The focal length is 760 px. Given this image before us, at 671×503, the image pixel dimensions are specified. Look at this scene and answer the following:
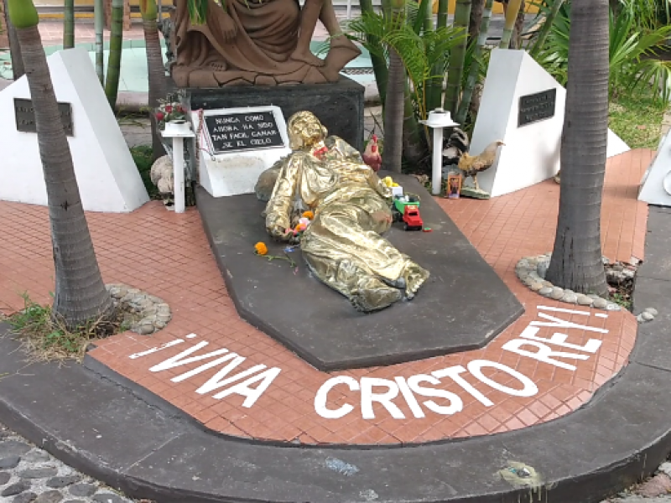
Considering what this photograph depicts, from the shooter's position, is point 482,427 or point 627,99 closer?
point 482,427

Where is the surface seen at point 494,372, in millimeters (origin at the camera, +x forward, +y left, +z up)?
(4523, -945, -721)

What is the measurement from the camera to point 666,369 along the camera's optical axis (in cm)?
463

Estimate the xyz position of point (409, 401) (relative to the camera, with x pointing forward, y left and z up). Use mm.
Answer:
(4234, -413, -834)

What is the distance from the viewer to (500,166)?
26.2 ft

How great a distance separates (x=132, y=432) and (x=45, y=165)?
5.83 ft

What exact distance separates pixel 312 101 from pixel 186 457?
4866 millimetres

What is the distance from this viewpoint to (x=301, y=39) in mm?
8039

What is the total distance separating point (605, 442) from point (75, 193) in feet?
11.2

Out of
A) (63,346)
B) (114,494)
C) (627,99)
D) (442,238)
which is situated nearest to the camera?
(114,494)

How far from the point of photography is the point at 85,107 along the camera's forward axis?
23.8 feet

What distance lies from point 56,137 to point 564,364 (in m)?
3.38

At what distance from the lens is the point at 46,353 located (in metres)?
4.80

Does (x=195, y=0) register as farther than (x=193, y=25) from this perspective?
No

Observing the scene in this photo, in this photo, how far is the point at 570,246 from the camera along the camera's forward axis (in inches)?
217

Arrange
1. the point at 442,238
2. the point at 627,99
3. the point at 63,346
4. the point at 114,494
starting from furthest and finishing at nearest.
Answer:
the point at 627,99 → the point at 442,238 → the point at 63,346 → the point at 114,494

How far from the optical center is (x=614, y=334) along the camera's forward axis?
4.98m

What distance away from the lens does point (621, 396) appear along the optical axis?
14.3 ft

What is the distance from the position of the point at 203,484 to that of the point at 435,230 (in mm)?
3404

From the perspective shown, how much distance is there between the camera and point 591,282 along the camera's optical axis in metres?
5.54

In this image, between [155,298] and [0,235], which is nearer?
[155,298]

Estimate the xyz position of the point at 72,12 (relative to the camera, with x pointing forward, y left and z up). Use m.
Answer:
(8.84, 3.06, 2.78)

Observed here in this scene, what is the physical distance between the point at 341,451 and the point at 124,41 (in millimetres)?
16015
